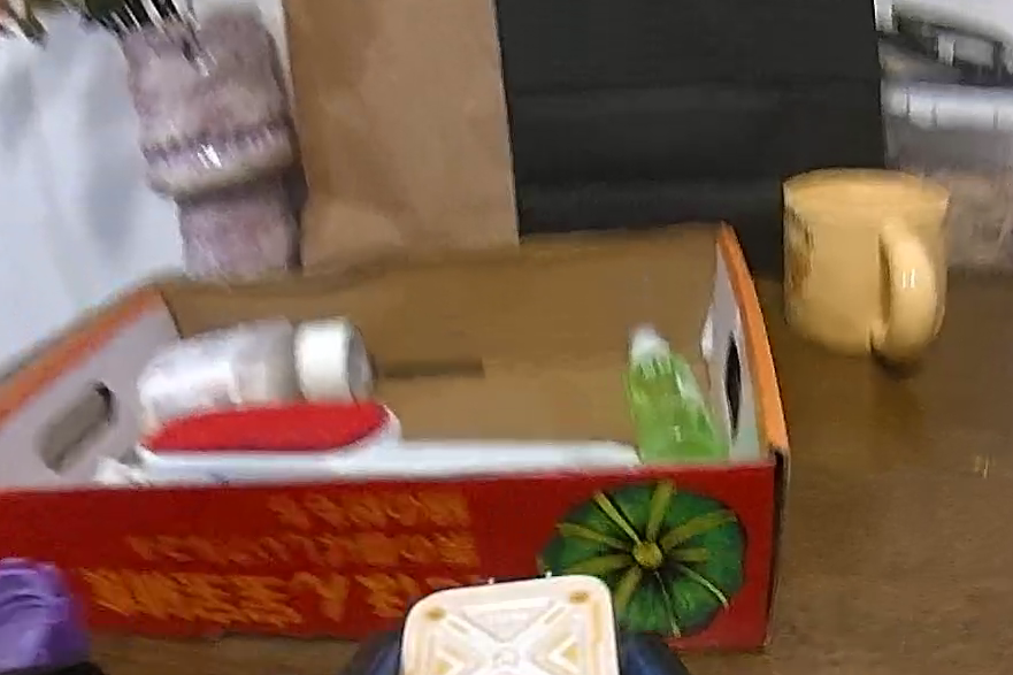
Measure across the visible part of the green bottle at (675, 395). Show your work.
Actual size ≈ 3.2 cm
Endpoints: (631, 415), (700, 385)
Size in the image = √((700 - 631)² + (415 - 385)²) = 75 px
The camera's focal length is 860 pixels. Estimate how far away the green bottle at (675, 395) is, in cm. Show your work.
Distance = focal length × actual size / size in the image = 860 × 3.2 / 75 = 36.7 cm
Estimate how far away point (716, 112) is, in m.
0.513
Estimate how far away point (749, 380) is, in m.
0.286
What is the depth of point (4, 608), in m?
0.182
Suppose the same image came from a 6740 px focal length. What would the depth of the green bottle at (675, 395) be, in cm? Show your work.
Distance = focal length × actual size / size in the image = 6740 × 3.2 / 75 = 287.6 cm
